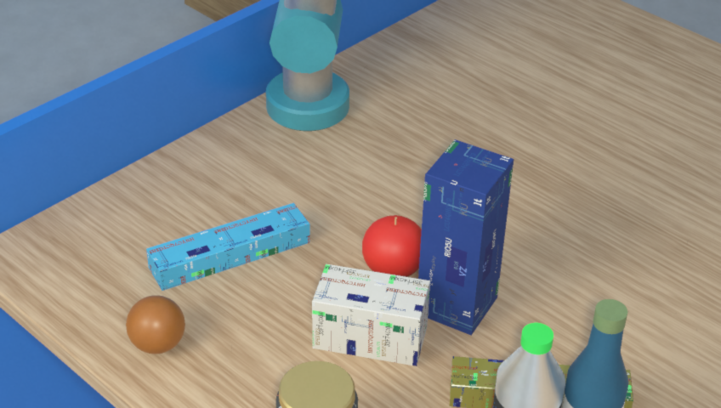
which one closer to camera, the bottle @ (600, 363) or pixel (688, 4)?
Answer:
The bottle @ (600, 363).
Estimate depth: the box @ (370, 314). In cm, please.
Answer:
Approximately 139 centimetres.
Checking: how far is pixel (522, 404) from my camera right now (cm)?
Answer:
Approximately 120 centimetres.
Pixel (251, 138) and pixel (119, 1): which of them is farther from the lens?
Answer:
Pixel (119, 1).
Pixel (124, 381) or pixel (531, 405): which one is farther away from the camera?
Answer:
Pixel (124, 381).
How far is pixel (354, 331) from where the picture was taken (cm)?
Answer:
Approximately 141 centimetres.
